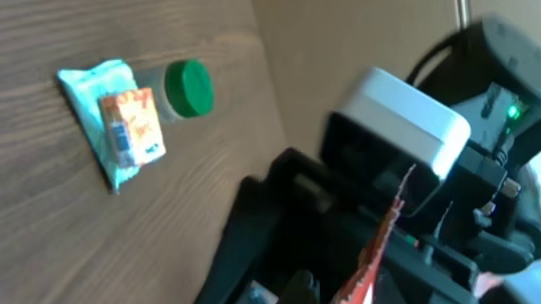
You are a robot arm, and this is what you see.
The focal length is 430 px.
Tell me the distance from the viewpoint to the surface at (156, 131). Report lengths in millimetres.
Depth: 485 mm.

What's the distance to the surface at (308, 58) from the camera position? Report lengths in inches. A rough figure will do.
The depth is 38 in.

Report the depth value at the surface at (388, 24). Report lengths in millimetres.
It's roughly 884 mm from the lens.

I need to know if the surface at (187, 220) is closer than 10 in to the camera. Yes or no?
no

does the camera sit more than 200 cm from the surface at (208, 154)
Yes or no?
no

